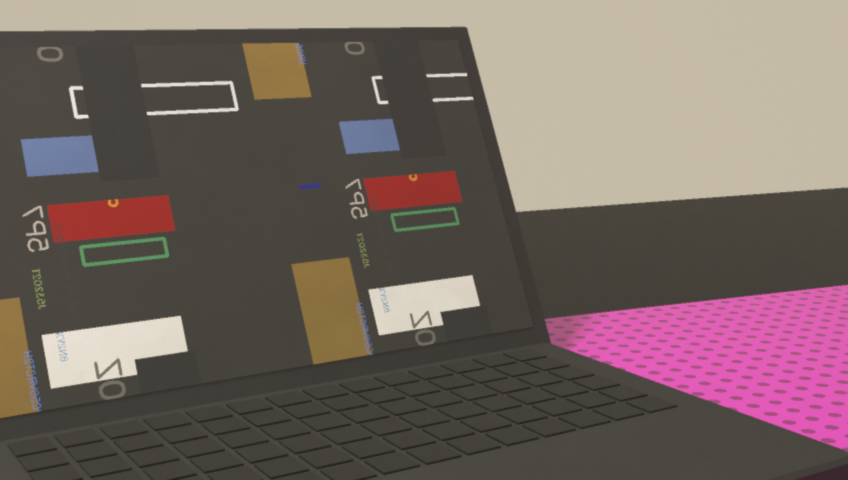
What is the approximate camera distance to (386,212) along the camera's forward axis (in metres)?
0.607

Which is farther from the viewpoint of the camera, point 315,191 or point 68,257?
point 315,191

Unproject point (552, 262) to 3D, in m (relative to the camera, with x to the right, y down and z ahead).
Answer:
(0.440, 0.077, 4.037)

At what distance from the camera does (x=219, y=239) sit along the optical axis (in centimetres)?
55.9

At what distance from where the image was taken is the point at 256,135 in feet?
1.919

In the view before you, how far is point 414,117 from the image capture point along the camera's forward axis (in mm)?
633

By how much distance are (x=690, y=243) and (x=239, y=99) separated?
12.884ft

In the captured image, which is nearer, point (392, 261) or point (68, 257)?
point (68, 257)

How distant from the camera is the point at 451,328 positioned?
60.5cm

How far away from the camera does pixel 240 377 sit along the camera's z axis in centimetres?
54.4

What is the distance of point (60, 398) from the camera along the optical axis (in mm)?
503

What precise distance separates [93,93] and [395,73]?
16.4 cm

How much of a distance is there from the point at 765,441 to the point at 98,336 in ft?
0.942

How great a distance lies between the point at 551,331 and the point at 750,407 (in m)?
0.164

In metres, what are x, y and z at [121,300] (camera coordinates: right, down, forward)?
(-0.135, 0.027, 0.528)

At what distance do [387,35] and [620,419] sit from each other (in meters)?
0.255

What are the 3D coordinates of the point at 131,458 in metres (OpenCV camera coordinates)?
(-0.115, 0.086, 0.464)

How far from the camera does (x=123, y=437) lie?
490 millimetres

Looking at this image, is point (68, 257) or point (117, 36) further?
point (117, 36)

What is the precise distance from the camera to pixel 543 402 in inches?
20.75

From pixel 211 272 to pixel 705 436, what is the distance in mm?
235
